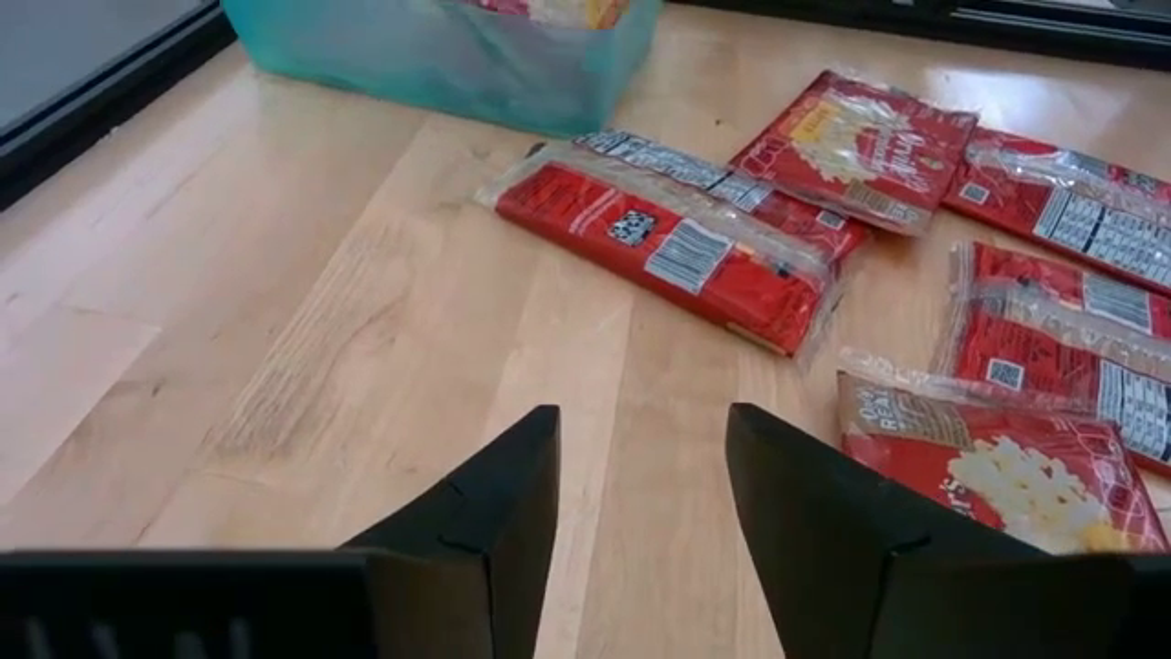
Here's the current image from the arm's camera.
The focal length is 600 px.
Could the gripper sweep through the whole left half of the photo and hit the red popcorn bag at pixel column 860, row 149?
No
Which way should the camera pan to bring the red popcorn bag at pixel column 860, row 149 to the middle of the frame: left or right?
Right
